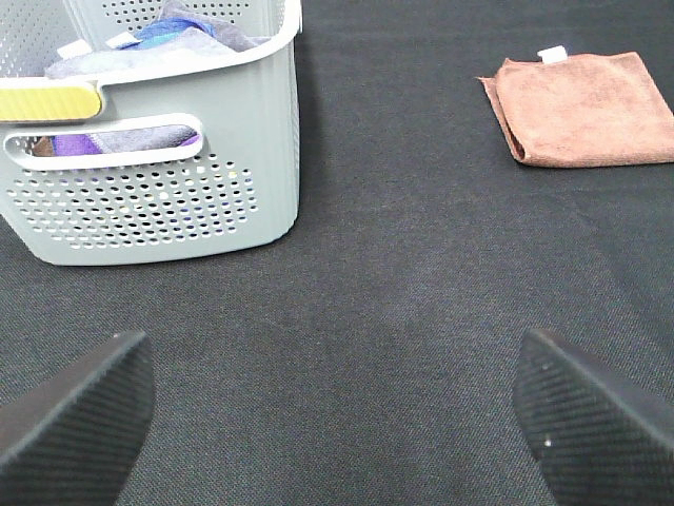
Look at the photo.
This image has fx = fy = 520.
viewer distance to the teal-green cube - teal-green cube not visible
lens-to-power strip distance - not in view
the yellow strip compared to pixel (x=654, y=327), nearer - the yellow strip
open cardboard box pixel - not in frame
